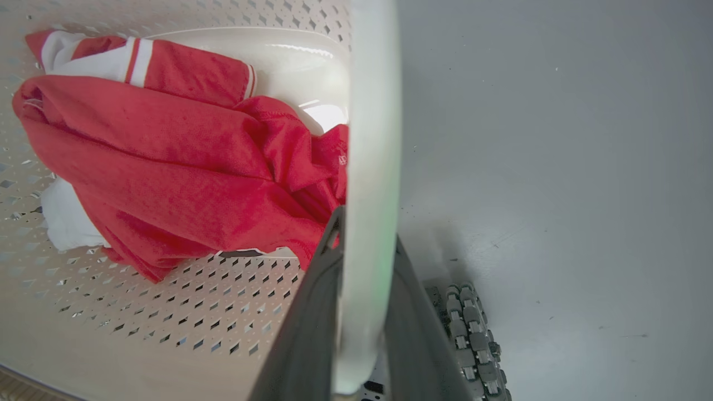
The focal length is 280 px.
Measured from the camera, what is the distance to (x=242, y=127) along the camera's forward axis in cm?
18.8

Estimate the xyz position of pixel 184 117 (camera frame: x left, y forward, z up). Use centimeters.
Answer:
(11.1, 17.9, 5.3)

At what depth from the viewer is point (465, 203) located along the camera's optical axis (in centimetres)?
39.8

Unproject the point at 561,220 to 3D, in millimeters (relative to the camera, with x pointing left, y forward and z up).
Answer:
(-286, 371, -32)

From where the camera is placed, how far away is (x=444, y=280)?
441mm

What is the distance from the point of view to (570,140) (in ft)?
1.129

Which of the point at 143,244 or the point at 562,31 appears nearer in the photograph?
the point at 143,244

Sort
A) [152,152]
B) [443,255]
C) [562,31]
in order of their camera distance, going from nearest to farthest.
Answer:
[152,152] → [562,31] → [443,255]

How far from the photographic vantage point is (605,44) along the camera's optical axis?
1.036ft

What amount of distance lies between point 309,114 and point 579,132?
0.343 m

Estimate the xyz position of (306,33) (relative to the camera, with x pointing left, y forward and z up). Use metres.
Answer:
(0.036, 0.205, 0.124)

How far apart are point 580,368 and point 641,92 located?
1.405 ft

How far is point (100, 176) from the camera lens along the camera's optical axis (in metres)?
0.171

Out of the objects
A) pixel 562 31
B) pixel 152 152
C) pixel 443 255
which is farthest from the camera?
pixel 443 255

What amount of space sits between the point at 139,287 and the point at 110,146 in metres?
0.113

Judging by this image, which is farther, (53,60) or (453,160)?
(453,160)

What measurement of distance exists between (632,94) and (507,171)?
17.0 cm

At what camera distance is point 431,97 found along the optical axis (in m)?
0.370

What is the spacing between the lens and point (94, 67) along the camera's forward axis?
18.5 cm

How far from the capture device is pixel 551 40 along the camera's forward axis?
0.325 metres

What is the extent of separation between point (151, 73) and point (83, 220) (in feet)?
0.395

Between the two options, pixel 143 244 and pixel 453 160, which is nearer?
pixel 143 244

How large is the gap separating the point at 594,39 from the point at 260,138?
406 mm
